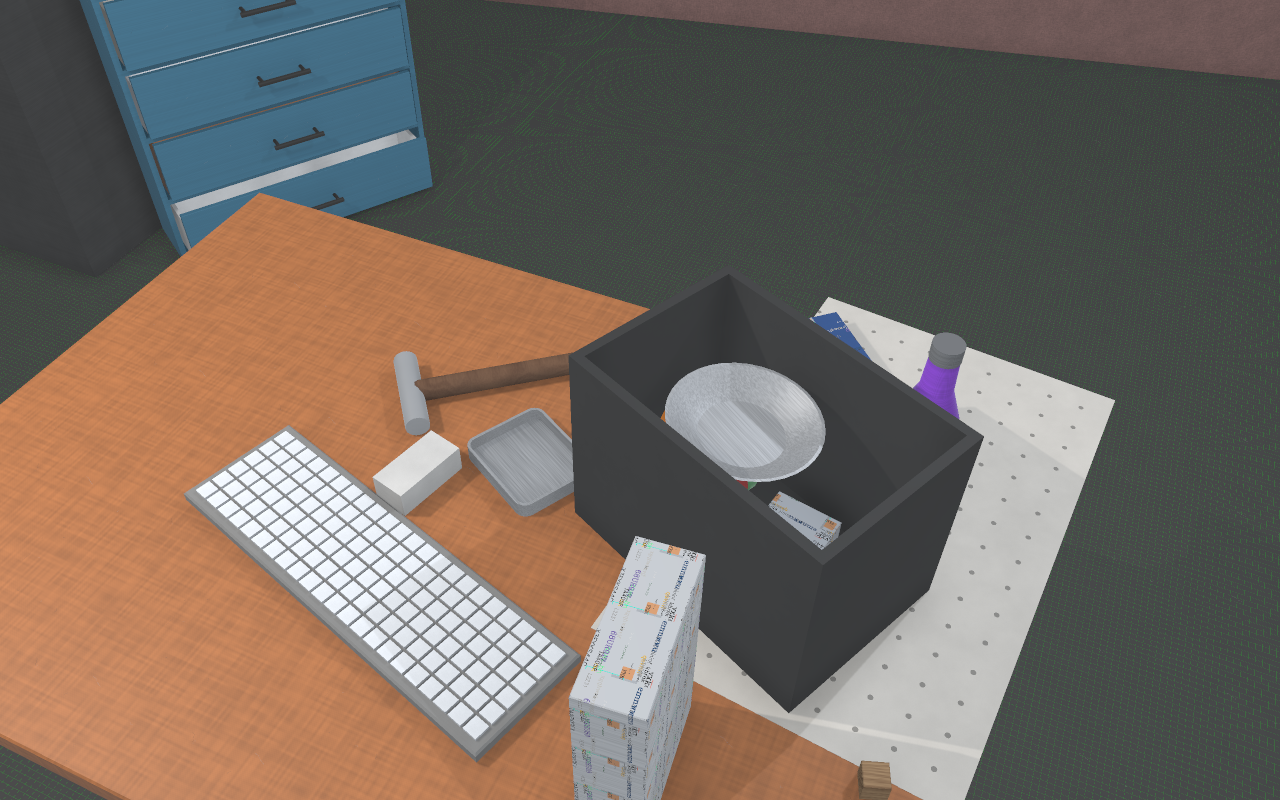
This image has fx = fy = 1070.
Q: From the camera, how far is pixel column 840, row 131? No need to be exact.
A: 9 feet.
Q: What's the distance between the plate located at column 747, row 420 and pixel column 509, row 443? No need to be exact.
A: 1 foot.
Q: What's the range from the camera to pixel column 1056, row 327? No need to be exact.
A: 8 feet.
